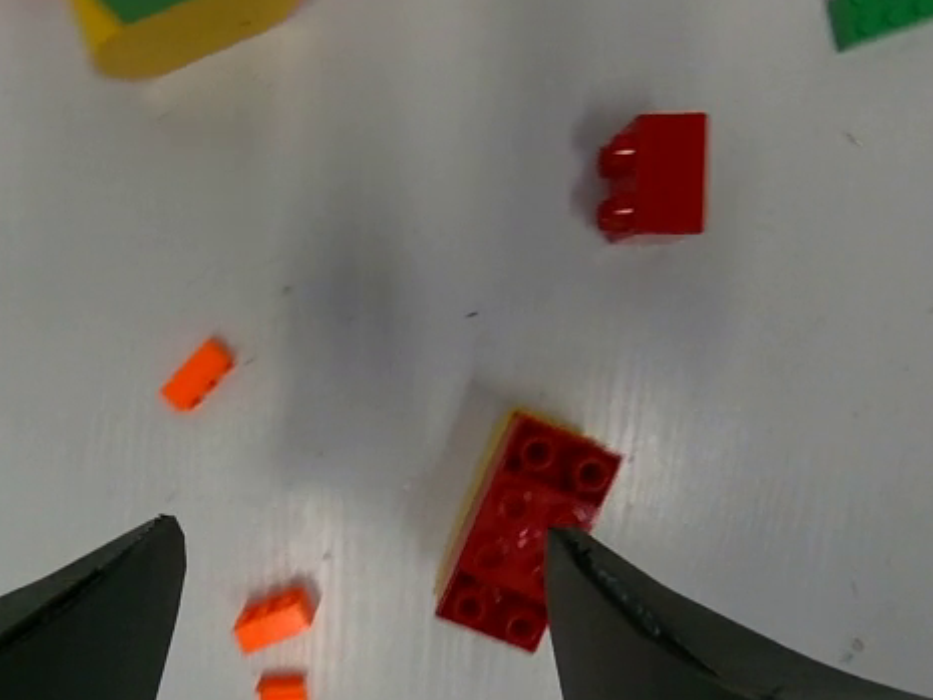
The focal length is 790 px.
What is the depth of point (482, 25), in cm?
23.4
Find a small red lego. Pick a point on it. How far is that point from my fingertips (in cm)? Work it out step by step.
Where the fingertips would meet: pixel (361, 541), depth ~ 14.9 cm
Small red lego: pixel (651, 163), depth ~ 21.0 cm
Ahead = object depth - fingertip depth = 21.0 - 14.9 = 6.1 cm
Right of the fingertips ~ 7.6 cm
Down from the fingertips ~ -9.4 cm
Total distance = sqrt(ahead**2 + right**2 + down**2) = sqrt(6.1**2 + 7.6**2 + (-9.4)**2) = 13.5 cm
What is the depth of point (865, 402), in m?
0.249
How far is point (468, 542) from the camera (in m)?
0.225
